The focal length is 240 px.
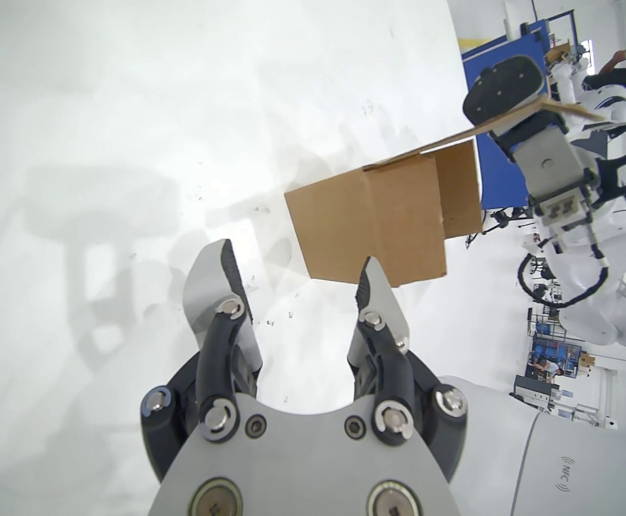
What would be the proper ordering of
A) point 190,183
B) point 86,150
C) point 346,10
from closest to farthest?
1. point 86,150
2. point 190,183
3. point 346,10

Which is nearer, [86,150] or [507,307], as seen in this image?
[86,150]

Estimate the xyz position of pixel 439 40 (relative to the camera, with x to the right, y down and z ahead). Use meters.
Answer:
(0.239, -0.396, 0.381)

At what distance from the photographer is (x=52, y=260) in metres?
0.109

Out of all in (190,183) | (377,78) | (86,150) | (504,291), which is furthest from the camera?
(504,291)

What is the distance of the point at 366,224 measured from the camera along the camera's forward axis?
163mm

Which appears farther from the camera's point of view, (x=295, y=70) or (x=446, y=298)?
(x=446, y=298)

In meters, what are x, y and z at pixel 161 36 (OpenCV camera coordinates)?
(-0.088, -0.140, 0.131)

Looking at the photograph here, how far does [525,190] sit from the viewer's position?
875mm

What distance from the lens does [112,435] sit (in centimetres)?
12.8

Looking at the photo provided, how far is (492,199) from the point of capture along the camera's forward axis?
3.208 feet

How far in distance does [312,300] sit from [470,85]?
1.079 metres

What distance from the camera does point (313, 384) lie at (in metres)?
0.231

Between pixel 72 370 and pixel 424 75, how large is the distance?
1.713 feet

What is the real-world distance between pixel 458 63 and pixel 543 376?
7826 mm

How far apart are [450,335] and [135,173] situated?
9.368ft

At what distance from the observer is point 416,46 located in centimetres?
33.0

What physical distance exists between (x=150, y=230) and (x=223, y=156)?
70mm

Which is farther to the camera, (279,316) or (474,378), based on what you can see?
(474,378)

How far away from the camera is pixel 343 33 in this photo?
23.1 cm

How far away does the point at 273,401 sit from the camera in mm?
202

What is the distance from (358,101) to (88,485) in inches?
15.11

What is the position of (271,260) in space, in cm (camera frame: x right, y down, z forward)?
(-2.7, -0.3, 19.2)
